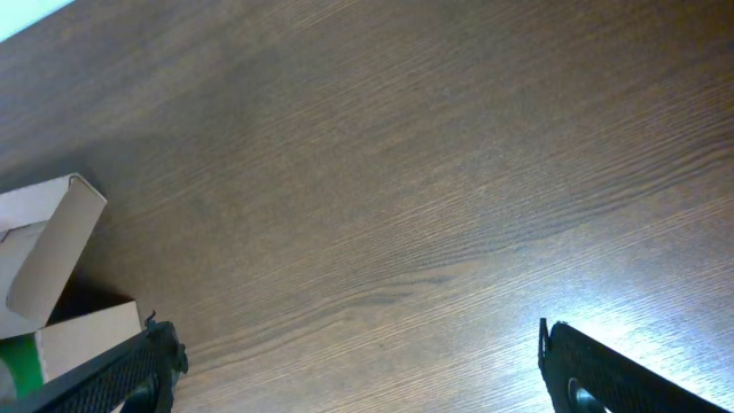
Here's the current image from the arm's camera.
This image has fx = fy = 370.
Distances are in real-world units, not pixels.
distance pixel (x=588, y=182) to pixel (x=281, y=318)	0.31 meters.
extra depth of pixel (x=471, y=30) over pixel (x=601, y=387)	0.27 meters.
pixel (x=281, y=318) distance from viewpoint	0.36 meters.
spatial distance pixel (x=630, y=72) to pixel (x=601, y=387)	0.35 meters.
